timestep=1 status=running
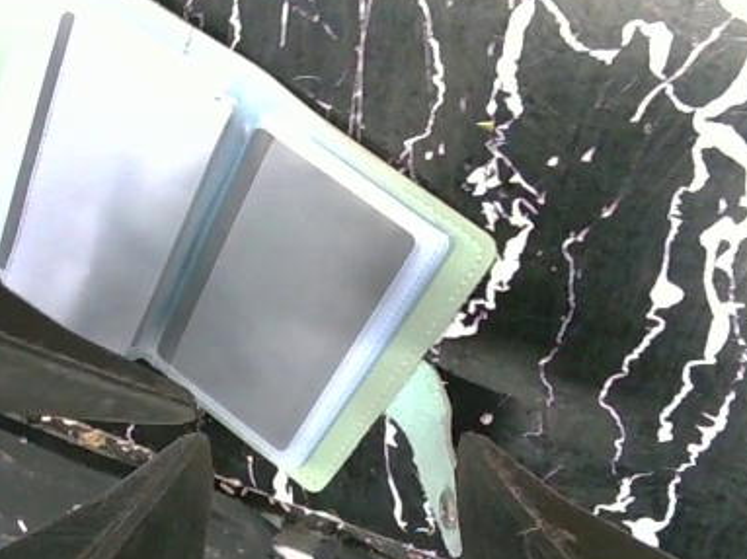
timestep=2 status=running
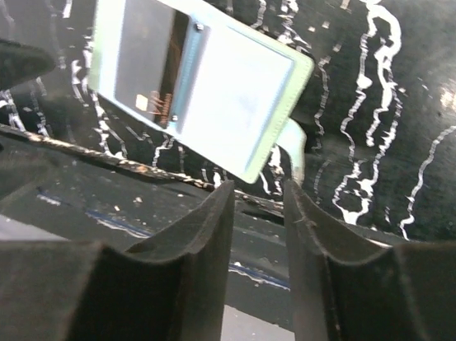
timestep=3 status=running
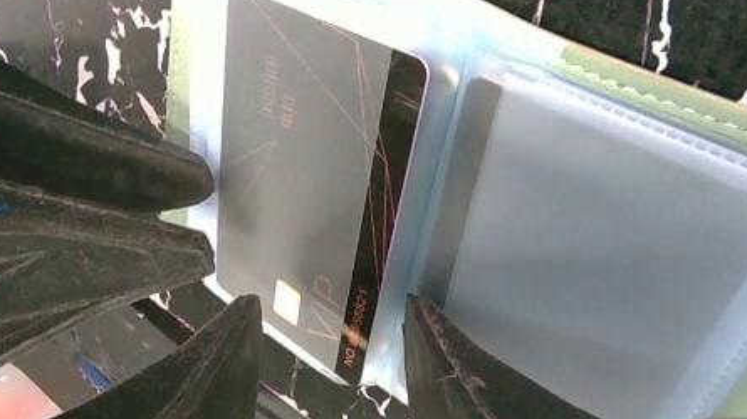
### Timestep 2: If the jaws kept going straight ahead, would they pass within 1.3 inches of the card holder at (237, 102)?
Yes

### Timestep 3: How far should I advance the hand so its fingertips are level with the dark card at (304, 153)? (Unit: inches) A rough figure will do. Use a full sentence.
Ignoring sideways offset, the dark card at (304, 153) is ahead of the fingertips along the approach axis by 1 inch.

